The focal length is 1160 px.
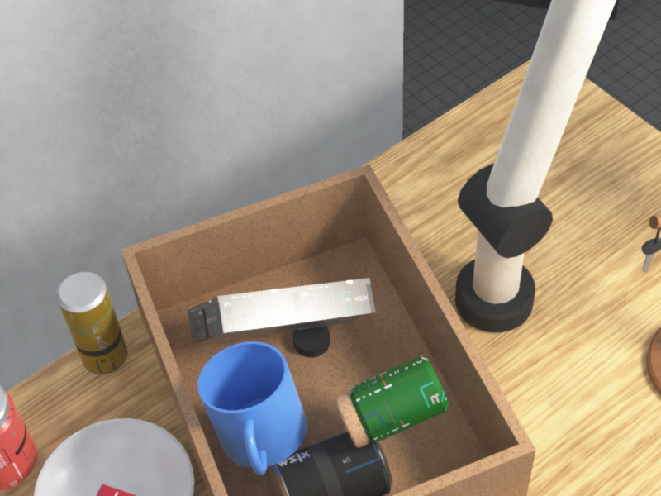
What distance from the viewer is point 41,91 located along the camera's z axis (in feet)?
4.947

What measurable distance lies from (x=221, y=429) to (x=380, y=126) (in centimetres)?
102.3

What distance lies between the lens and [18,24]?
1417mm

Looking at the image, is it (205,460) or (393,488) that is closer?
(205,460)

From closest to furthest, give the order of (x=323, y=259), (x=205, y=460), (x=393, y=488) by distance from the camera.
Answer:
(x=205, y=460) < (x=393, y=488) < (x=323, y=259)

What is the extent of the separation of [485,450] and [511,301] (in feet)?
0.591

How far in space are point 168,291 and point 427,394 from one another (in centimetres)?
37.2

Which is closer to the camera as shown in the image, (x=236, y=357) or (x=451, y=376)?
(x=236, y=357)

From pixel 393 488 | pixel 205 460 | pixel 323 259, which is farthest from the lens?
pixel 323 259

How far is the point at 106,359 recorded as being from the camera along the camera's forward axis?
51.25 inches

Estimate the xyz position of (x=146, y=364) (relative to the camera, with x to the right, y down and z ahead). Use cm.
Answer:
(-21.1, 13.3, 133.5)

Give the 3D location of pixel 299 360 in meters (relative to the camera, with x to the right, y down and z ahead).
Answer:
(-0.035, 0.128, 1.326)

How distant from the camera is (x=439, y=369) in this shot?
1308 millimetres

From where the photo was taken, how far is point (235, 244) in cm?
133.9

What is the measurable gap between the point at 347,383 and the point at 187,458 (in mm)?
201

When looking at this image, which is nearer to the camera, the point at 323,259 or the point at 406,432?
the point at 406,432

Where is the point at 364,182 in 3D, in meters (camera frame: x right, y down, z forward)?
(0.040, -0.076, 1.345)

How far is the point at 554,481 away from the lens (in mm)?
1225

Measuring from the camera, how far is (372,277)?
1.392 m

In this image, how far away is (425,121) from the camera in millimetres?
2485

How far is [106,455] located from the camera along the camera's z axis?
1.256 metres

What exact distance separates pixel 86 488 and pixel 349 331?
342 millimetres

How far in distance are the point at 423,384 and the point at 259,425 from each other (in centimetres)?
16.4
